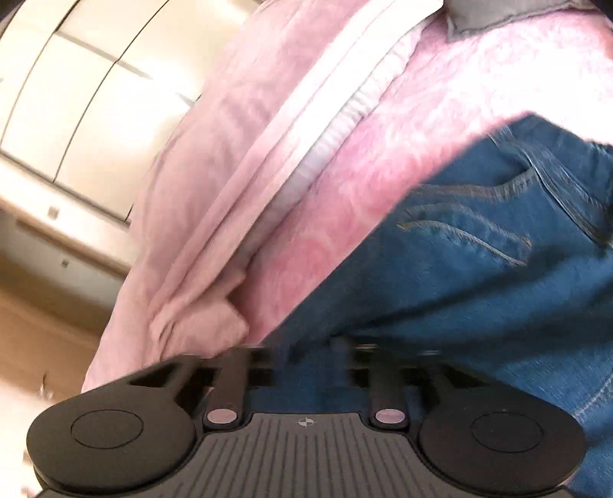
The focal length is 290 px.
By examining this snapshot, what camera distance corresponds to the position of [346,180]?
0.945 feet

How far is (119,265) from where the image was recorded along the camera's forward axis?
1.73m

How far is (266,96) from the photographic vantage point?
34.4cm

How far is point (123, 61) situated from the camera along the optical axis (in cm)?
120.3

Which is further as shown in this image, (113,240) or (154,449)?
(113,240)

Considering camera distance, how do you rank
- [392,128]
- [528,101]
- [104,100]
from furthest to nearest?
1. [104,100]
2. [392,128]
3. [528,101]

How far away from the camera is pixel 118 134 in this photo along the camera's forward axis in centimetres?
141.1

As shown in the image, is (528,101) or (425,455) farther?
(528,101)

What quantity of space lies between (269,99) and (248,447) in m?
0.40

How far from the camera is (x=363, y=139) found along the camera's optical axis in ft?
0.97

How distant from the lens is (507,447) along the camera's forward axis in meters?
0.04

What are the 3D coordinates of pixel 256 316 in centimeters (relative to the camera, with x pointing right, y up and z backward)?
(-5.7, -5.6, -31.2)

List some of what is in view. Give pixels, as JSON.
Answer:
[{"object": "grey cloth", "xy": [498, 15]}]

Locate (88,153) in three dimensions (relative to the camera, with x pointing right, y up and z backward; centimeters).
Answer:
(-143.0, 73.5, -136.6)

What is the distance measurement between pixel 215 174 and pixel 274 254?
14.1cm

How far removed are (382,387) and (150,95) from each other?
2018mm

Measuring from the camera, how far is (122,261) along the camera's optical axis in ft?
5.63

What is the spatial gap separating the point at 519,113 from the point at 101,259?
220.5 centimetres
